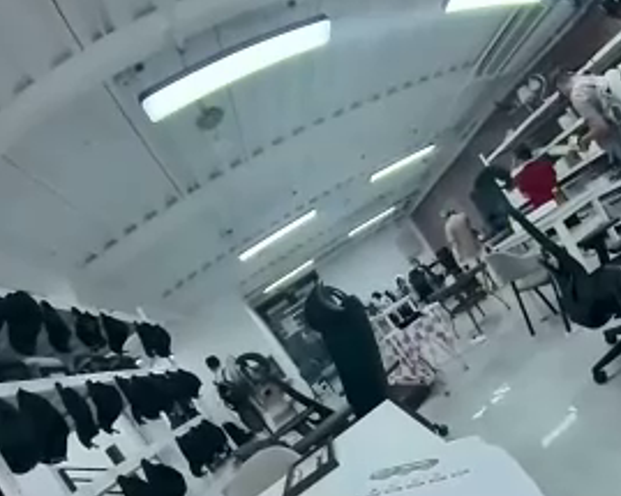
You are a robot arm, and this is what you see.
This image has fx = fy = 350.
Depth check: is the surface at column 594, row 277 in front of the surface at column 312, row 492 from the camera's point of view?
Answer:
no
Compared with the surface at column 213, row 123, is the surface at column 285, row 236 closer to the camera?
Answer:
no
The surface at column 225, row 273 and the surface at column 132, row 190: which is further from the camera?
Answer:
the surface at column 225, row 273
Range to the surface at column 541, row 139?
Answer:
3.84 meters
